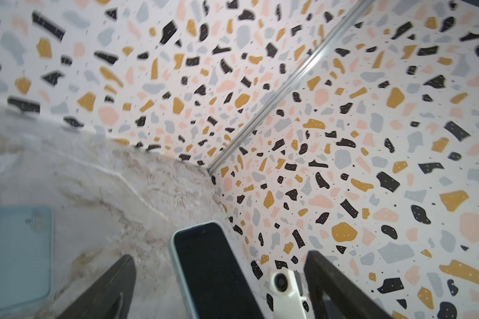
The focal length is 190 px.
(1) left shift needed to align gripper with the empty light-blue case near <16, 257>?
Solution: yes
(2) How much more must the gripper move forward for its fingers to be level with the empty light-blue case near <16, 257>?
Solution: 5.2 in
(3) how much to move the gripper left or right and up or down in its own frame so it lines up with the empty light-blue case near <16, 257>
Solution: 12.1 in to the left and 6.9 in down
